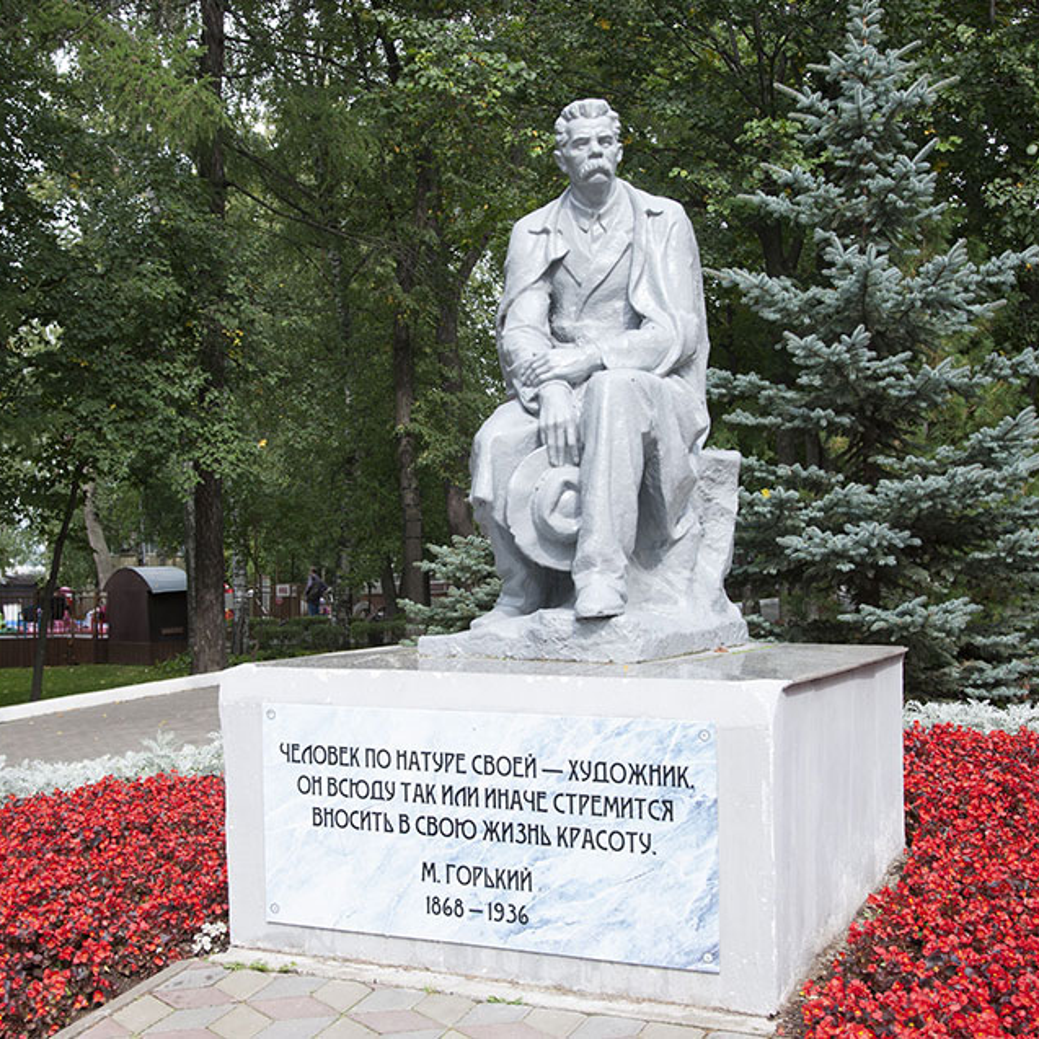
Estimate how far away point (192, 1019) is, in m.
3.824
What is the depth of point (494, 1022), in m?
3.781
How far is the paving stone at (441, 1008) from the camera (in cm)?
385.0
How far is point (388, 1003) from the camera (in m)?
3.931
